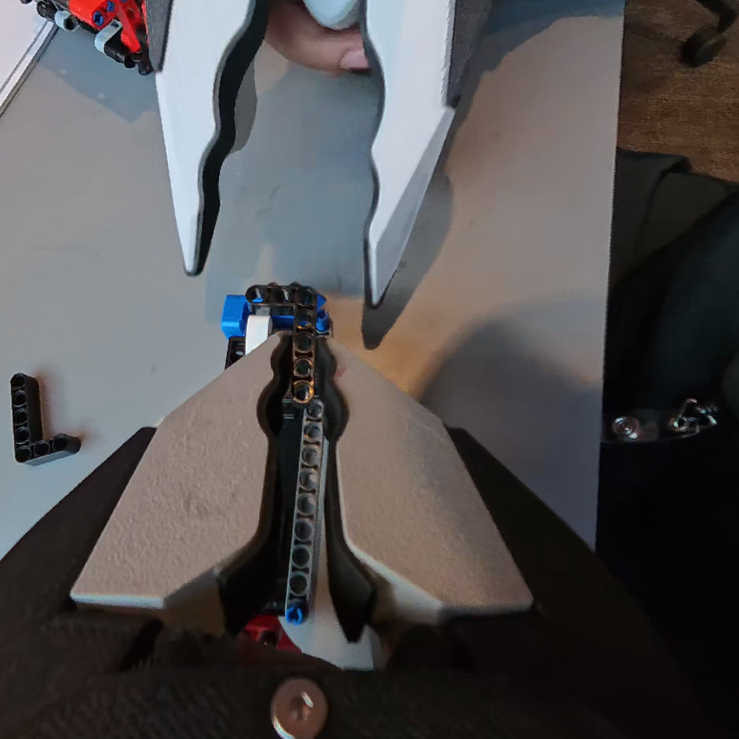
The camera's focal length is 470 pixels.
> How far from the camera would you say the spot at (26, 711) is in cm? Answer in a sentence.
The distance between the lens and the spot at (26, 711) is 4.7 centimetres.
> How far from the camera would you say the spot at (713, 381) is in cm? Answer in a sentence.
The distance between the lens and the spot at (713, 381) is 19.0 centimetres.
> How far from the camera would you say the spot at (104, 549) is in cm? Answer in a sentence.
The distance between the lens and the spot at (104, 549) is 6.5 centimetres.
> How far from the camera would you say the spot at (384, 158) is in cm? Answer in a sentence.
The distance between the lens and the spot at (384, 158) is 14.9 centimetres.
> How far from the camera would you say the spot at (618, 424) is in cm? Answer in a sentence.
The distance between the lens and the spot at (618, 424) is 19.3 centimetres.
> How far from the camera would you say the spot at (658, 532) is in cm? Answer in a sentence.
The distance between the lens and the spot at (658, 532) is 18.0 centimetres.
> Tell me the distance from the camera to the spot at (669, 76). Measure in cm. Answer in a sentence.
The spot at (669, 76) is at a depth of 112.6 centimetres.
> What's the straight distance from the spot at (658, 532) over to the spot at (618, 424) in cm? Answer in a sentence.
The distance separating the spot at (658, 532) and the spot at (618, 424) is roughly 3.9 centimetres.
